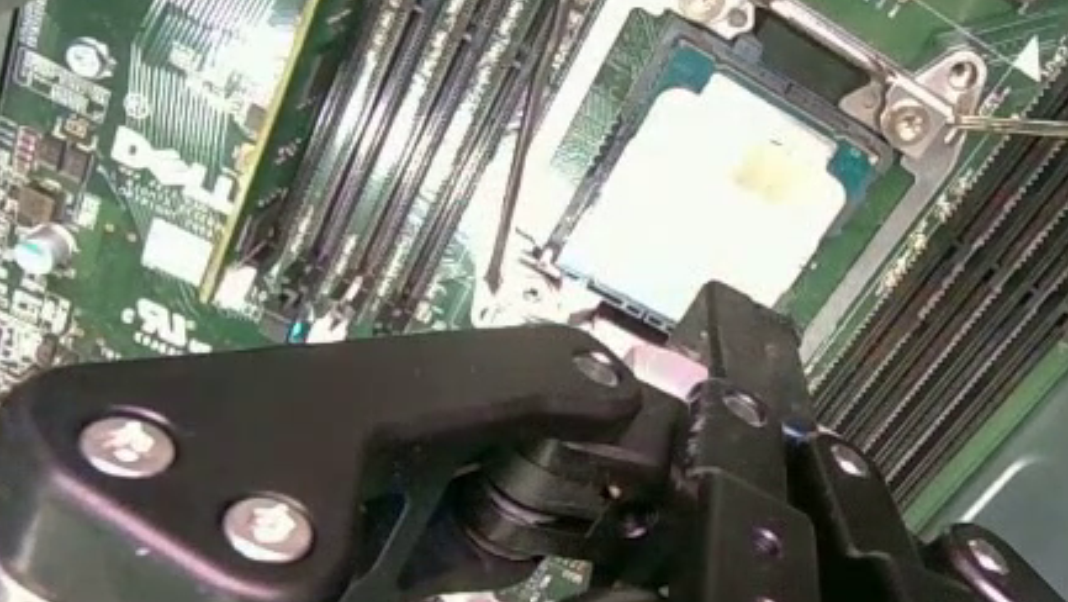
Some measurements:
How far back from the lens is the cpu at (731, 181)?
Around 194 millimetres.

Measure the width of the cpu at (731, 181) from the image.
About 43 millimetres.

